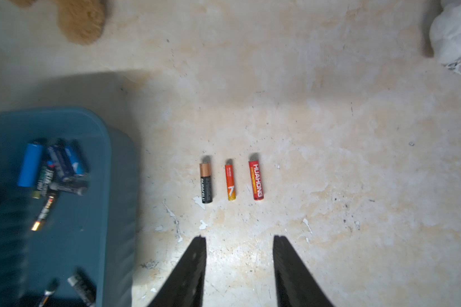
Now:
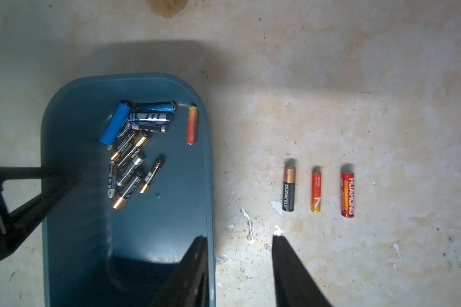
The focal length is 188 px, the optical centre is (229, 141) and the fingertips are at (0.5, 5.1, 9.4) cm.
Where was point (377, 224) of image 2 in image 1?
[287, 203]
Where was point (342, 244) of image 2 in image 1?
[261, 227]
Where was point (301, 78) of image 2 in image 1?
[207, 85]
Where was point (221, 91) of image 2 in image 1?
[139, 103]
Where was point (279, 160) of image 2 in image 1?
[197, 158]
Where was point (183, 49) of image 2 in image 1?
[103, 70]
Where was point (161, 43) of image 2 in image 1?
[82, 67]
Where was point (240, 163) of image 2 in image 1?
[162, 166]
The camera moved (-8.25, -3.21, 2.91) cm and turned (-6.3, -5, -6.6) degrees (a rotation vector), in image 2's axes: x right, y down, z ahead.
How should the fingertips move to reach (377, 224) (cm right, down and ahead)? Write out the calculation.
Match in image 1: (287, 203)
Lens distortion: small
With the camera's turn undone = (287, 203) rotated by (6.3, 5, 6.6) degrees = (297, 189)
Parallax in x = 297 - 377 = -80 px
Pixels from centre = 297 - 229 = 68 px
Depth = (focal length · move right - pixels from centre · move ahead) / parallax = (188 · (-8.25) - 68 · 2.91) / (-80) = (-1551 - 197.88) / (-80) = -1748.88 / (-80) = 21.9 cm
Right of the camera ≈ 17.2 cm
Down from the camera ≈ 9.1 cm
Offset = (right, down, depth) - fingertips = (17.2, 9.1, 21.9) - (0.5, 5.1, 9.4) = (16.7, 4.0, 12.5) cm
Between the fingers? no
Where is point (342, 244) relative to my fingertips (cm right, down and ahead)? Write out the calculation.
Match in image 1: (261, 227)
Lens distortion: small
With the camera's turn undone = (261, 227) rotated by (6.3, 5, 6.6) degrees = (268, 208)
Parallax in x = 268 - 342 = -74 px
Pixels from centre = 268 - 229 = 39 px
Depth = (focal length · move right - pixels from centre · move ahead) / parallax = (188 · (-8.25) - 39 · 2.91) / (-74) = (-1551 - 113.49) / (-74) = -1664.49 / (-74) = 22.5 cm
Right of the camera ≈ 13.5 cm
Down from the camera ≈ 11.6 cm
Offset = (right, down, depth) - fingertips = (13.5, 11.6, 22.5) - (0.5, 5.1, 9.4) = (13.0, 6.5, 13.1) cm
Between the fingers? no
